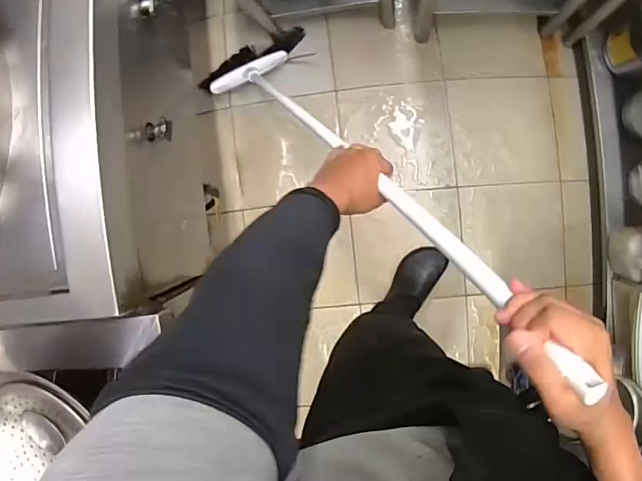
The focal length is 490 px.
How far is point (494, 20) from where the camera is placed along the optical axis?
4.112 feet

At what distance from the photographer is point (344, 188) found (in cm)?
57.0

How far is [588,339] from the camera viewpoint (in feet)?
1.062

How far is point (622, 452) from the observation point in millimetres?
315

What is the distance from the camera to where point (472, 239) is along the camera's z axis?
1328 mm

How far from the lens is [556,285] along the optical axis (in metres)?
1.280

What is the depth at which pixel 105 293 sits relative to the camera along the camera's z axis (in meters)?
0.604

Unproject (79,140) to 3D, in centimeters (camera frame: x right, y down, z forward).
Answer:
(-32.7, -14.3, 59.9)

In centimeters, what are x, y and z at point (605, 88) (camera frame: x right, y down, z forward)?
(72.8, -41.4, 107.2)

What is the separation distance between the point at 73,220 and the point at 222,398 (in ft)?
1.673

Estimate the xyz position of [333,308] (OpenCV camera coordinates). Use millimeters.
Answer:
(35, 192, 1367)

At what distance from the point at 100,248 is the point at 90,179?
9.4cm

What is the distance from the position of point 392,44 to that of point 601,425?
3.982ft

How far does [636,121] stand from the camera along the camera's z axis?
1002mm

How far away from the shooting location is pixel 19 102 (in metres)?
0.667
